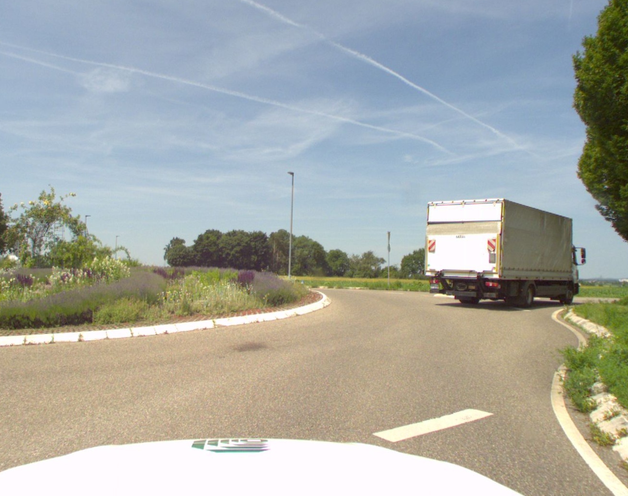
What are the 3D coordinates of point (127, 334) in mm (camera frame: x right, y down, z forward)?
(-3864, 1752, 8983)

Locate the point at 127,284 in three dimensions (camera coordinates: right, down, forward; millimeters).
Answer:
(-5123, 997, 11953)

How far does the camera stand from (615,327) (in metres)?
11.1

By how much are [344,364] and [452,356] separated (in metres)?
1.95

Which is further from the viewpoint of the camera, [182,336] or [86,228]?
[86,228]

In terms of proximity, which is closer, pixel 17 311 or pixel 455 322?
pixel 17 311

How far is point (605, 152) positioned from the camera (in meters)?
13.7

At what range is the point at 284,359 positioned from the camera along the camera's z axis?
24.0 ft

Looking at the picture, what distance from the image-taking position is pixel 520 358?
8.22 metres

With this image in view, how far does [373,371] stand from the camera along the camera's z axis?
6832 millimetres

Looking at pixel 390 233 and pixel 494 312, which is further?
pixel 390 233

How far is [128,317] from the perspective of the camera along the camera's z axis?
10.0 metres

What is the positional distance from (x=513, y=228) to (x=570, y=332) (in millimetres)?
5950

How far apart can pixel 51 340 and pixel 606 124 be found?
12867 mm

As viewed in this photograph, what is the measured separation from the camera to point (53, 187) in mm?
18208

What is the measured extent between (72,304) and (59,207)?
9.78 m

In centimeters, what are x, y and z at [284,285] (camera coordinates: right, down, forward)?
(-111, 123, 1534)

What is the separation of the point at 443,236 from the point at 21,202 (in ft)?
53.2

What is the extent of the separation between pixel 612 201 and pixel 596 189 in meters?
0.87

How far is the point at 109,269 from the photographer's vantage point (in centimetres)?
1446

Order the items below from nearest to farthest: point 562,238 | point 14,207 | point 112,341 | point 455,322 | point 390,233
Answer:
point 112,341
point 455,322
point 14,207
point 562,238
point 390,233

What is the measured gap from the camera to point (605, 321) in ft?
39.8

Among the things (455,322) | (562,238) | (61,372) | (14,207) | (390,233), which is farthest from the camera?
(390,233)
